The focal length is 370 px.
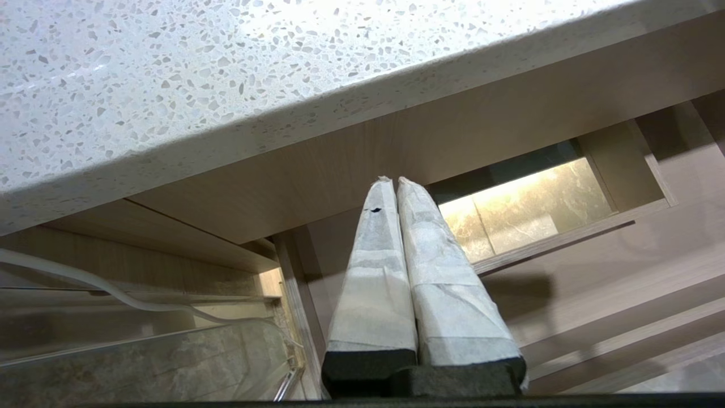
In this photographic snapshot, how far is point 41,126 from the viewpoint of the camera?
162 mm

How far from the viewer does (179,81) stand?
167 millimetres

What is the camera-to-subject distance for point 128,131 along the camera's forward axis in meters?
0.162

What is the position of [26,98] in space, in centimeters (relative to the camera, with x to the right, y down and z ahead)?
(-14.6, -5.0, 16.2)

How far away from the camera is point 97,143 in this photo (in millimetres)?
161

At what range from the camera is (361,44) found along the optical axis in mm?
173

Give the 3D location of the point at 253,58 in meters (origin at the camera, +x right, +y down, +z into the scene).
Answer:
(-0.049, -0.073, 0.173)

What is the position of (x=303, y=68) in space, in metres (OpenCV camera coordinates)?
(-0.025, -0.068, 0.172)

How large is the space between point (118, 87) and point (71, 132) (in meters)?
0.029

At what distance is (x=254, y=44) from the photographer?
17.5 cm

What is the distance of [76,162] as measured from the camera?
0.161m

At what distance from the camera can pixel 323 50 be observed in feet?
0.568

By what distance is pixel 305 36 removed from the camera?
0.575ft
